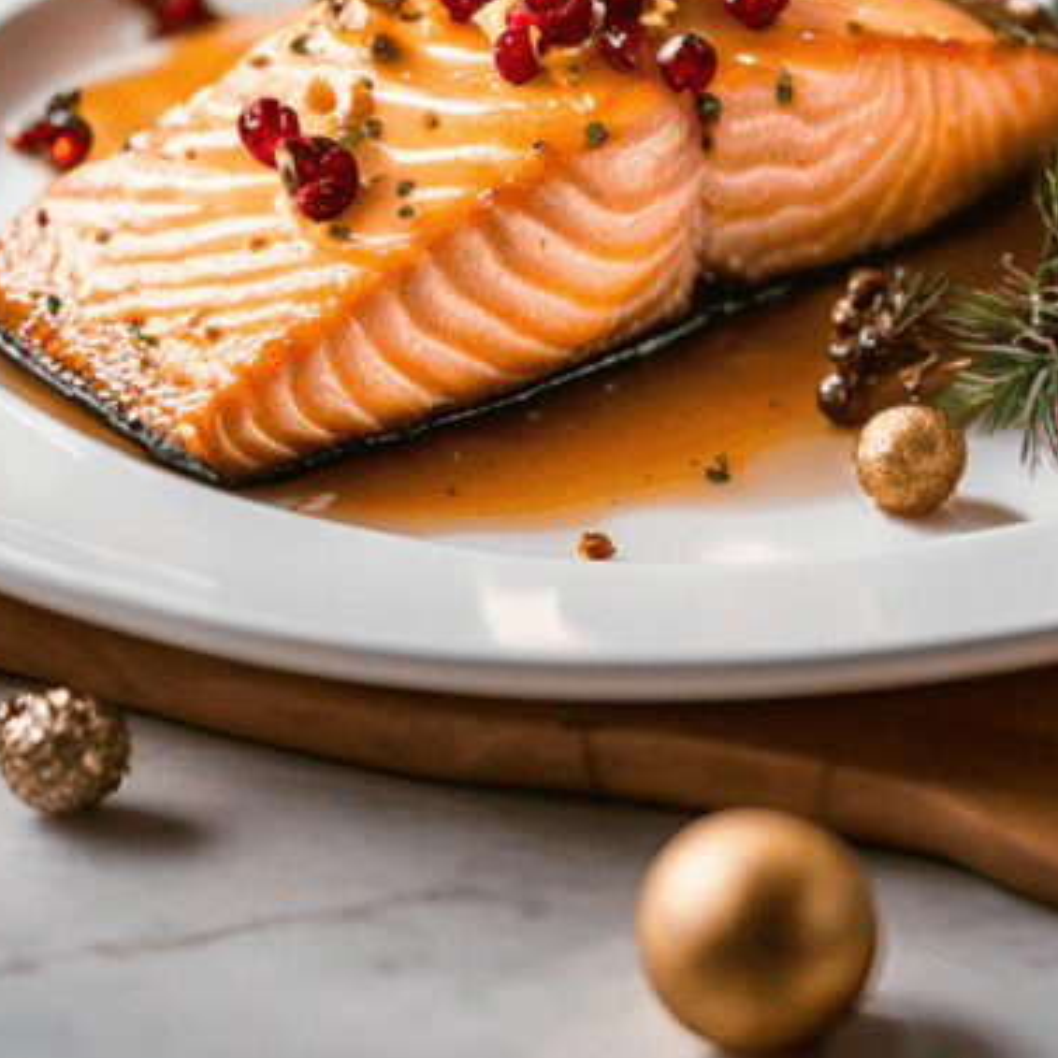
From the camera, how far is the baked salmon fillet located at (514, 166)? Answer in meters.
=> 0.498 m
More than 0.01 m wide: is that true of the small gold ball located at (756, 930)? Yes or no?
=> Yes
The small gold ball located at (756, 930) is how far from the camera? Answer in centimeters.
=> 40.3 cm
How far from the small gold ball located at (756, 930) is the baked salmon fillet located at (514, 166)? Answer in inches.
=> 4.9 in
